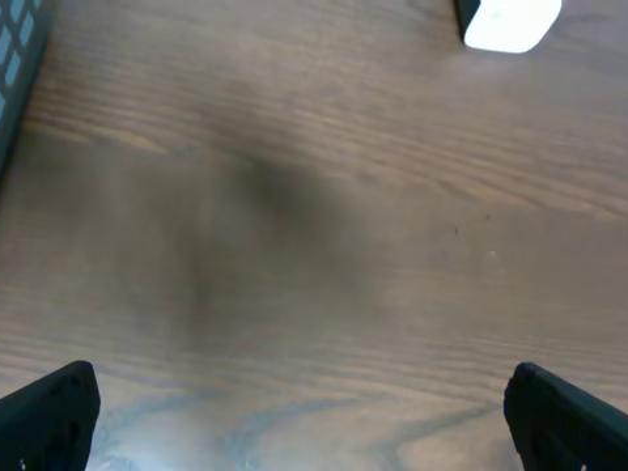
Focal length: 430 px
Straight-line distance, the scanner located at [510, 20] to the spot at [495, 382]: 35.3cm.
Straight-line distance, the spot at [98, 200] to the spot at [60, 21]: 18.0cm.
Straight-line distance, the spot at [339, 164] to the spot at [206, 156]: 11.7cm.
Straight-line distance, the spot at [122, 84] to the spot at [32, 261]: 16.6cm.
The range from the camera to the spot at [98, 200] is 32.4cm.
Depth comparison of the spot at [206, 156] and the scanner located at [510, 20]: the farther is the scanner located at [510, 20].
